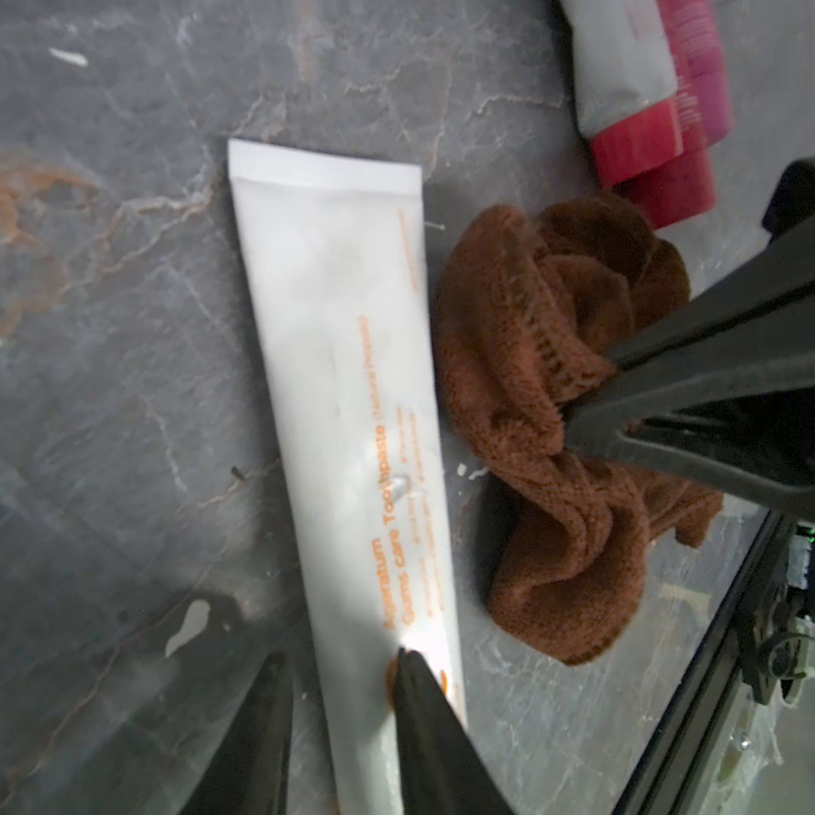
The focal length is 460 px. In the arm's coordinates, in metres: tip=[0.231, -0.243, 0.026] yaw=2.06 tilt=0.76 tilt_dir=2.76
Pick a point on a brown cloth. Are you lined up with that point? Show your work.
Brown cloth: pixel (527, 394)
Going straight down, the gripper lands at: (322, 654)
Gap right in the picture ≈ 0.048 m
Gap up in the picture ≈ 0.054 m
Picture right, in the arm's axes = (cos(yaw), sin(yaw)) = (cos(2.06), sin(2.06)) = (-0.470, 0.883)
Picture up, in the arm's axes = (-sin(yaw), cos(yaw)) = (-0.883, -0.470)
Move = gap right × picture right + gap up × picture up = 0.048 × (-0.470, 0.883) + 0.054 × (-0.883, -0.470) = (-0.070, 0.017) m
Target = tip + move = (0.231, -0.243) + (-0.070, 0.017) = (0.161, -0.226) m
Length of the move = √((-0.070)² + 0.017²) = 0.072 m
Lined up (within 0.02 m)? 0.072 ≥ 0.02, so no
